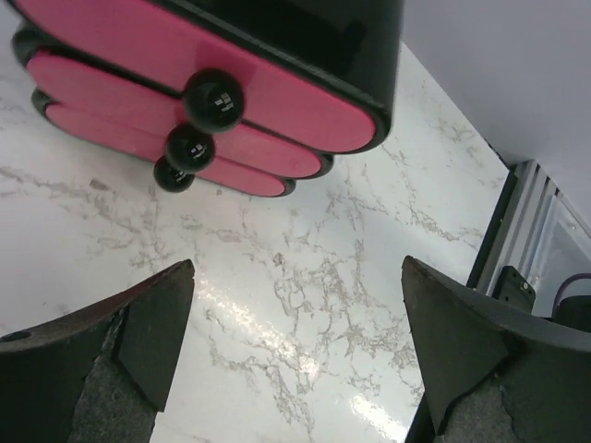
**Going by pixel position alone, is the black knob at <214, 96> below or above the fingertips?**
Above

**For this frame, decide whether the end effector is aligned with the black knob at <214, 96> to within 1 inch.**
No

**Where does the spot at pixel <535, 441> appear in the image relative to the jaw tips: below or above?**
Below

